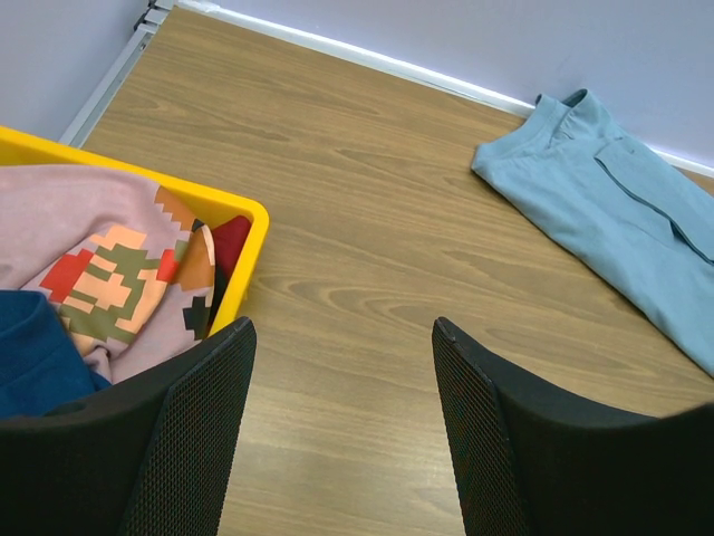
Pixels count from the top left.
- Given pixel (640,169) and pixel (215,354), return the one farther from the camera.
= pixel (640,169)
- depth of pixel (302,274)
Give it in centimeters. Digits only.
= 39.6
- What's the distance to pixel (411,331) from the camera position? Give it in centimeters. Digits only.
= 39.4
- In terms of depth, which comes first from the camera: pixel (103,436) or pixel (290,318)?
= pixel (103,436)
